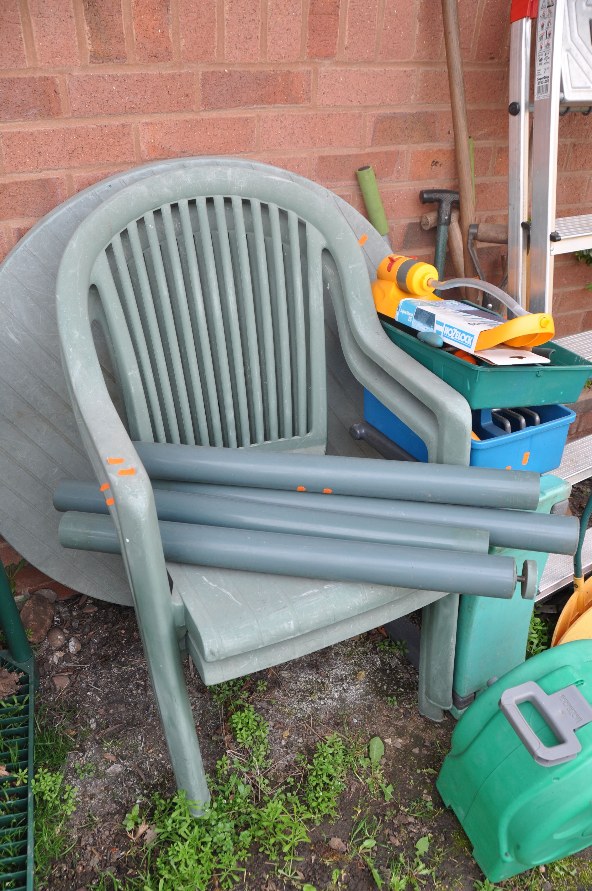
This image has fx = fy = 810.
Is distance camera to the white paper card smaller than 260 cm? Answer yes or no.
yes
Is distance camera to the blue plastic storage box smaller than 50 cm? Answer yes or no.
no
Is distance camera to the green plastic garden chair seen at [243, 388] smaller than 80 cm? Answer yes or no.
no
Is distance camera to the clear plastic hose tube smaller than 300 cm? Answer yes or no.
yes
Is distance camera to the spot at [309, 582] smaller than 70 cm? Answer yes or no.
no
